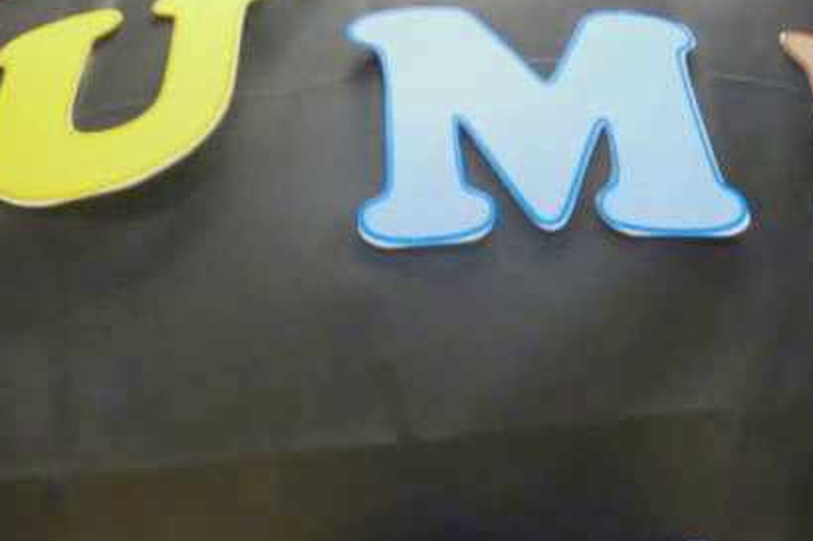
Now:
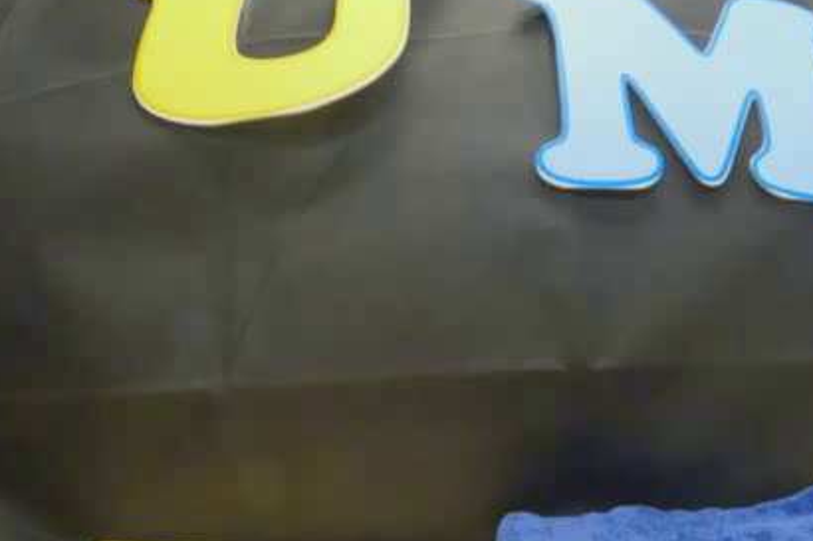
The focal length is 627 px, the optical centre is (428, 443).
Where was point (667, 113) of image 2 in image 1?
[502, 155]
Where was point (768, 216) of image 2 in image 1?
[619, 257]
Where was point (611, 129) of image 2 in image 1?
[440, 178]
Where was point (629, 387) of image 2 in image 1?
[469, 453]
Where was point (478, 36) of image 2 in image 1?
[311, 88]
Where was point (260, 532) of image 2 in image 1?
out of view
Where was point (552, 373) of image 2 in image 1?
[384, 443]
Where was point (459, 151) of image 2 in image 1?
[288, 213]
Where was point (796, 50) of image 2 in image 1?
[655, 69]
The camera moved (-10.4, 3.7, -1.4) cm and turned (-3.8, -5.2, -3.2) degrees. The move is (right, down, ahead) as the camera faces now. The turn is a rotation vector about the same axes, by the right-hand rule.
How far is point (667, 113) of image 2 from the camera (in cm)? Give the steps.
Same point in image 1: (502, 155)
Lens distortion: too large to triangulate
Depth by eye ≈ 53.0 cm
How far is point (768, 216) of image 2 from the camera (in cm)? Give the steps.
Same point in image 1: (619, 257)
Lens distortion: too large to triangulate
Depth by eye ≈ 53.8 cm
